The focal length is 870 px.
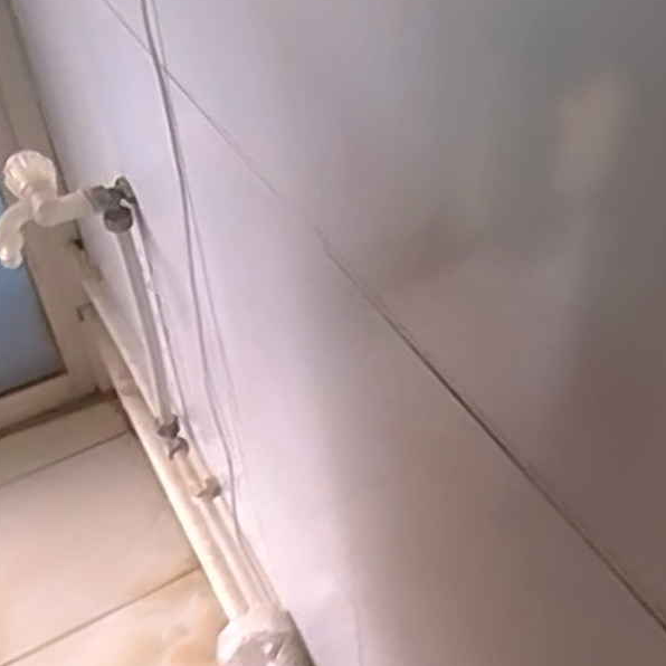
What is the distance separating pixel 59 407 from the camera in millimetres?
1549

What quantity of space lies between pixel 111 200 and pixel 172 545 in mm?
654

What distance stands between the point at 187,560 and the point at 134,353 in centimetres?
32.3

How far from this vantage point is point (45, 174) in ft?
2.56

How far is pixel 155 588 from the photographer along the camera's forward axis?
1256mm

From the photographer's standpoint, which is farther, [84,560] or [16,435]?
[16,435]

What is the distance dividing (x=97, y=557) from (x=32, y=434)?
29.1 cm

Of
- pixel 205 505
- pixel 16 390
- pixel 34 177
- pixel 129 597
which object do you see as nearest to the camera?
pixel 34 177

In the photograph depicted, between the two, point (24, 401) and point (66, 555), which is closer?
point (66, 555)

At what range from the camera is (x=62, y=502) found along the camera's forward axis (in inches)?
54.85

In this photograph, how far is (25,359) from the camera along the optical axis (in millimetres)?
1461

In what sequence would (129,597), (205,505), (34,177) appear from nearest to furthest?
(34,177) < (205,505) < (129,597)

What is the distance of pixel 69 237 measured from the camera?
4.400 ft

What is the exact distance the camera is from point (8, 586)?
1308mm

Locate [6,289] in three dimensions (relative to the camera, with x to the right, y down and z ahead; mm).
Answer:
(-505, -67, 1403)

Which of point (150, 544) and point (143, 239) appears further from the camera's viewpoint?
point (150, 544)

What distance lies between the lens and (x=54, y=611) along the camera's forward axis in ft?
4.15

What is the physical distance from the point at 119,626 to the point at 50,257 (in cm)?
55.6

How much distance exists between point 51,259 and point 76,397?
0.28 metres

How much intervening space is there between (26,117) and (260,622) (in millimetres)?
771

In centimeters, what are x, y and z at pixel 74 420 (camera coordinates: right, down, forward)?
(-43.1, 14.6, 150.5)

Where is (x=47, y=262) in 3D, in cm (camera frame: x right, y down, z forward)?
(-43.9, -11.0, 139.1)

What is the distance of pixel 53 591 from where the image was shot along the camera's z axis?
128.9 centimetres
